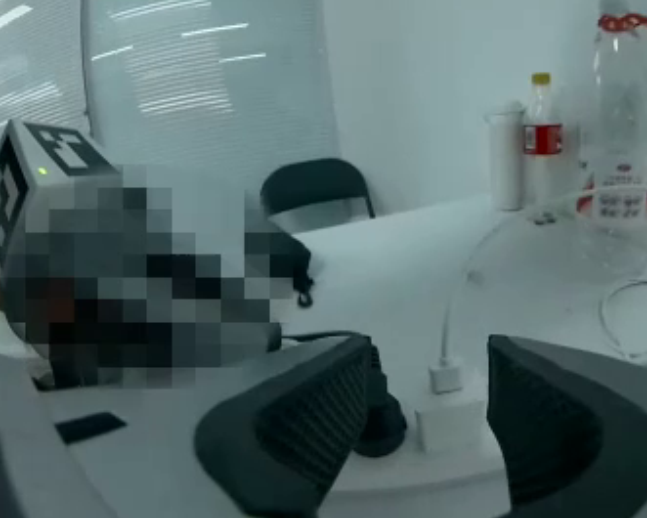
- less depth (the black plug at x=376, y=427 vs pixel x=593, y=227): black plug at x=376, y=427
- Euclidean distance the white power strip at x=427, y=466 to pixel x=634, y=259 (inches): 13.0
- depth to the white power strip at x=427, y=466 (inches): 6.6
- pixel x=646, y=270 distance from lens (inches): 8.4
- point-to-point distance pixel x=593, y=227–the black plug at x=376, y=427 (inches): 11.6
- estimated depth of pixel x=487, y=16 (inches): 15.3
